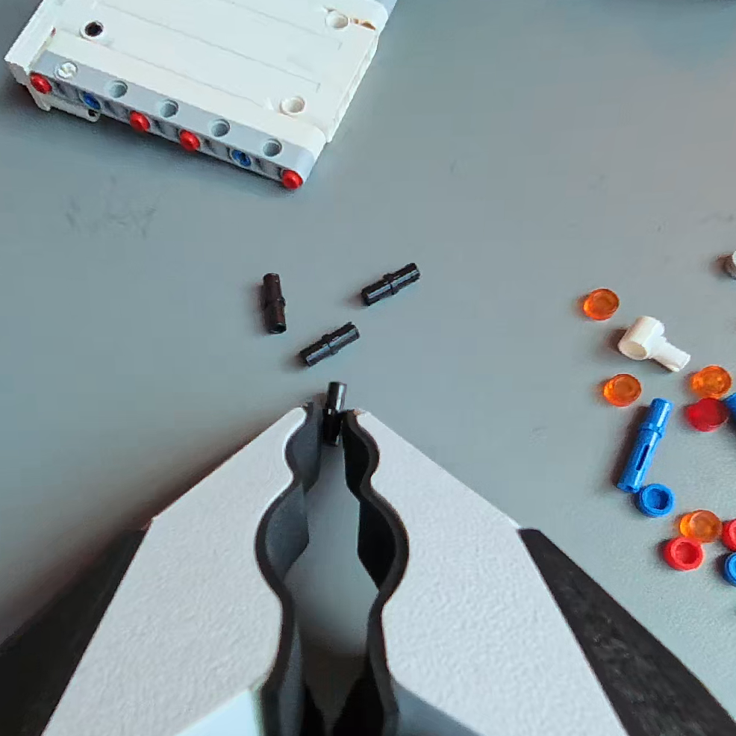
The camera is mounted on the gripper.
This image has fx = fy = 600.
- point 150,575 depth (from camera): 3.2 in
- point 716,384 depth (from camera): 6.1 in
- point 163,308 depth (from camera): 6.8 in
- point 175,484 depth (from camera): 5.9 in
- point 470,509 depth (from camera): 3.9 in
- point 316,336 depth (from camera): 6.6 in
